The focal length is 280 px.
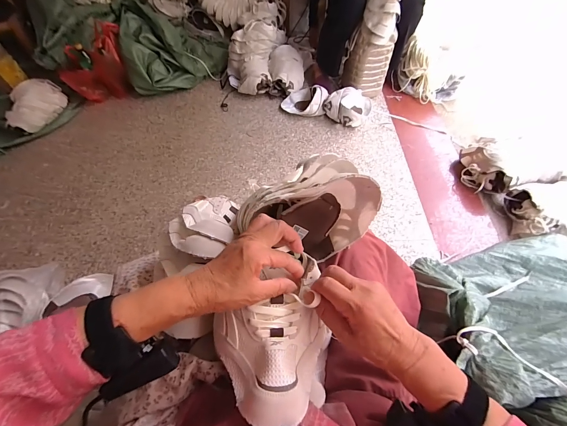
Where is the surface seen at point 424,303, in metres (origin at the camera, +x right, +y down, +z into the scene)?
(0.354, 0.227, 0.693)

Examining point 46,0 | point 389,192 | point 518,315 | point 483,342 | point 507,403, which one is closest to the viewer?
point 507,403

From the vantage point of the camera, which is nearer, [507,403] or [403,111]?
[507,403]

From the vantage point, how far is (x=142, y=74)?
1361 millimetres

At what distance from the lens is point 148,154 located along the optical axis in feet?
3.923

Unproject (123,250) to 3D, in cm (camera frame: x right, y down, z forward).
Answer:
(-55.0, 12.8, 95.1)

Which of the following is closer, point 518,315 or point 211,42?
point 518,315

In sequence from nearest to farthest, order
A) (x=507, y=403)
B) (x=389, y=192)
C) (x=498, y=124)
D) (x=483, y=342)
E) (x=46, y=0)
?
(x=507, y=403)
(x=483, y=342)
(x=389, y=192)
(x=498, y=124)
(x=46, y=0)

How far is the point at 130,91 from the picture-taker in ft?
4.621

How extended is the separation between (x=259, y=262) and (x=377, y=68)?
1.290 meters

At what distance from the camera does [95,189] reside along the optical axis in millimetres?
1096

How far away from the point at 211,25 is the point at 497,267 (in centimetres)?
186.7

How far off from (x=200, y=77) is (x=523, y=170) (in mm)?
1556

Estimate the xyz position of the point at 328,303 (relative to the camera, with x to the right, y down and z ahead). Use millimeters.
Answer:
(50, 101, 307)

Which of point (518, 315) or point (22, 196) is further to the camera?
point (22, 196)

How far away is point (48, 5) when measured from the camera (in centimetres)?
131.1

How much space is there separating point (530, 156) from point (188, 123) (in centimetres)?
145.2

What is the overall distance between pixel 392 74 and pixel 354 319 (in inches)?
56.78

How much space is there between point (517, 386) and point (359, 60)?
1235mm

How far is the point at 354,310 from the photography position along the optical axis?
0.920 ft

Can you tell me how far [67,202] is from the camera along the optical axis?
105.8 cm

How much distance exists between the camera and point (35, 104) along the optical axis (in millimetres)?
1207

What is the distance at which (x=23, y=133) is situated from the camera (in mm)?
1226
